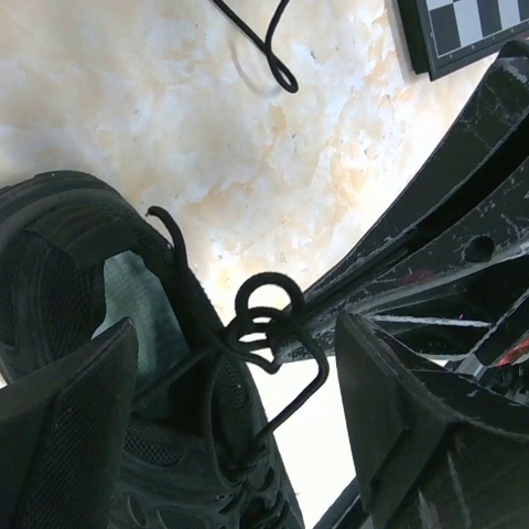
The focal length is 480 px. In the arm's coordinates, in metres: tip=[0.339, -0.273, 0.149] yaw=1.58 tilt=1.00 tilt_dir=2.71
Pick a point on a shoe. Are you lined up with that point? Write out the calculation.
Shoe: pixel (61, 267)
Spot straight below the gripper: (178, 313)
Error right in the picture ≈ -0.049 m
Error up in the picture ≈ 0.018 m
Picture right, in the arm's axes = (cos(yaw), sin(yaw)) = (cos(1.58), sin(1.58)) = (-0.009, 1.000)
Picture up, in the arm's axes = (-sin(yaw), cos(yaw)) = (-1.000, -0.009)
Move = error right * picture right + error up * picture up = -0.049 * (-0.009, 1.000) + 0.018 * (-1.000, -0.009) = (-0.018, -0.049) m
New position = tip + move = (0.339, -0.273) + (-0.018, -0.049) = (0.321, -0.322) m
Distance to move = sqrt((-0.018)^2 + (-0.049)^2) = 0.052 m
Lined up (within 0.02 m)? 0.052 >= 0.02, so no
